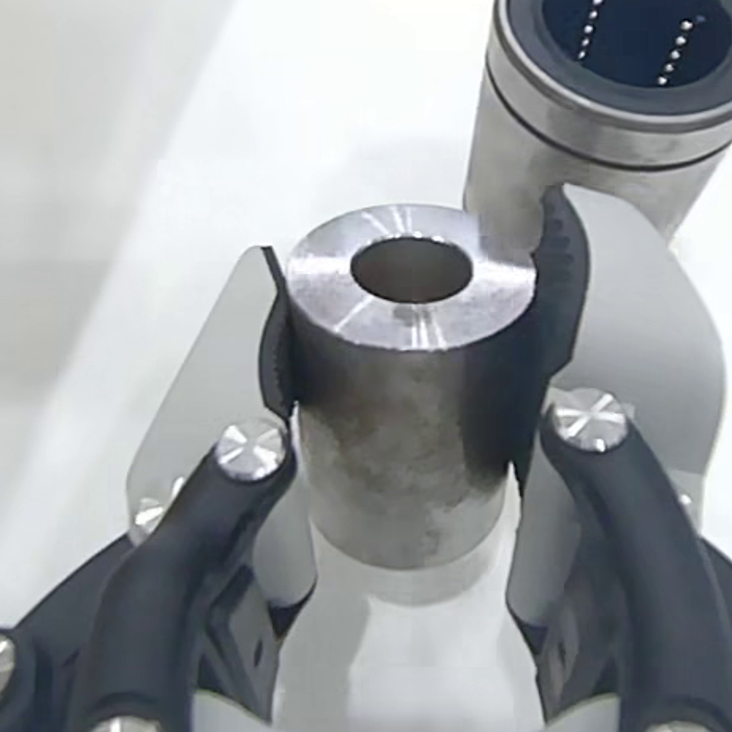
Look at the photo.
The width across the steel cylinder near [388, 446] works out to 0.03 metres.
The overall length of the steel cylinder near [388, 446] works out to 0.06 metres.
